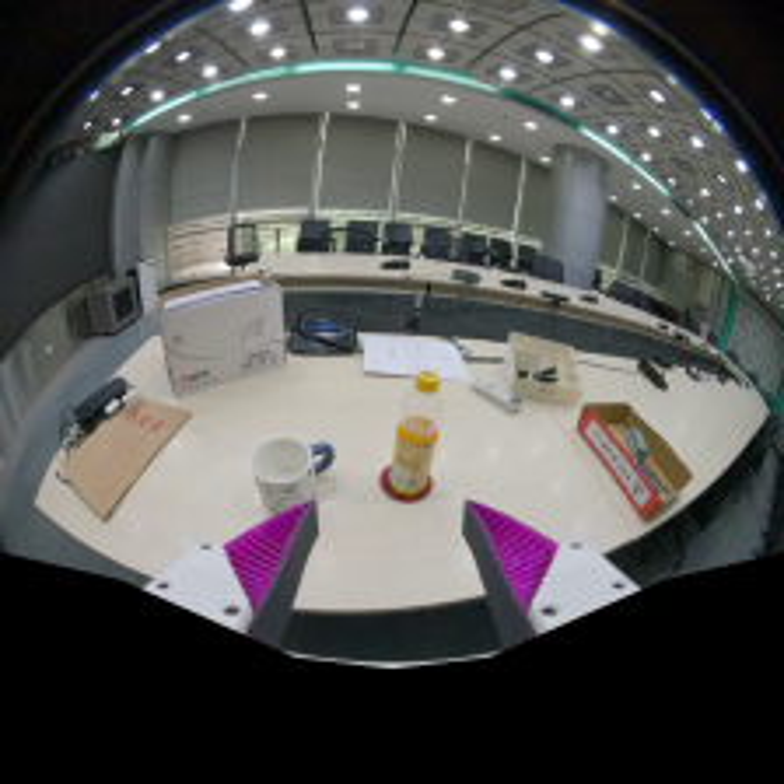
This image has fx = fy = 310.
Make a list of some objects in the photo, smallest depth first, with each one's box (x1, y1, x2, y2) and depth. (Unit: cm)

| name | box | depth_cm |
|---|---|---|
| yellow drink bottle | [388, 371, 444, 497] | 41.8 |
| white mug | [252, 438, 336, 514] | 48.0 |
| red cardboard box | [578, 402, 693, 518] | 59.0 |
| white cardboard box | [158, 276, 287, 396] | 61.5 |
| white remote control | [472, 378, 522, 413] | 73.3 |
| beige plastic tray | [504, 332, 581, 406] | 81.1 |
| white paper sheet | [364, 336, 469, 382] | 87.4 |
| black office chair | [606, 280, 640, 308] | 317.8 |
| black office chair | [528, 256, 564, 284] | 319.8 |
| black office chair | [298, 220, 332, 252] | 422.9 |
| black office chair | [224, 224, 259, 273] | 424.6 |
| black office chair | [346, 220, 378, 256] | 443.3 |
| black office chair | [420, 228, 452, 259] | 463.8 |
| black office chair | [382, 224, 413, 256] | 482.2 |
| black office chair | [458, 231, 486, 266] | 512.8 |
| black office chair | [490, 238, 514, 270] | 548.8 |
| black office chair | [518, 245, 536, 273] | 567.1 |

